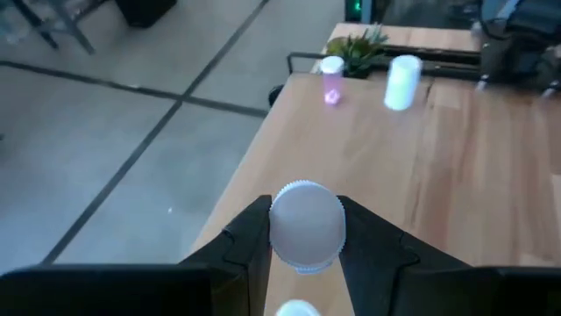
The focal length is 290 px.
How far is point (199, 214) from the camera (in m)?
1.475
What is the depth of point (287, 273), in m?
0.265
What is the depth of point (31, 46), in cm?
304.0
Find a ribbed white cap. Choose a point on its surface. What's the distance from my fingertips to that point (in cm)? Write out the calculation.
Where the fingertips would meet: at (308, 210), depth ≈ 11.0 cm
Ribbed white cap: at (306, 229), depth ≈ 8.8 cm
Forward = object depth - fingertip depth = 8.8 - 11.0 = -2.2 cm
Right of the fingertips ≈ -0.3 cm
Down from the fingertips ≈ 0.2 cm
Straight-line distance = sqrt(forward^2 + right^2 + down^2) = sqrt((-2.2)^2 + (-0.3)^2 + 0.2^2) = 2.2 cm
